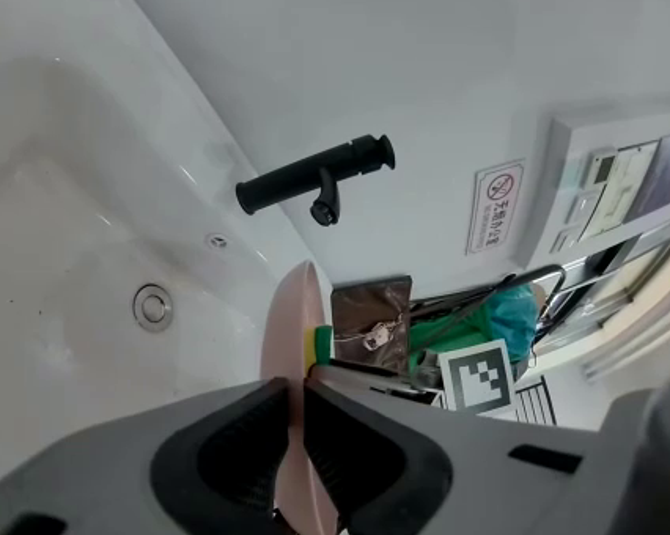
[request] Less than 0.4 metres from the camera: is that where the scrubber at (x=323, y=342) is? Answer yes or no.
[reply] Yes
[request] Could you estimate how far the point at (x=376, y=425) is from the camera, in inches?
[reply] 2.7 inches
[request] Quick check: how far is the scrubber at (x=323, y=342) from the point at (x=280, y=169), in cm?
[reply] 20.8 centimetres
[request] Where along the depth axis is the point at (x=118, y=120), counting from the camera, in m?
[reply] 0.135 metres
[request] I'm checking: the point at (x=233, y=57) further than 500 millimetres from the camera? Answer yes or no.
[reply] No
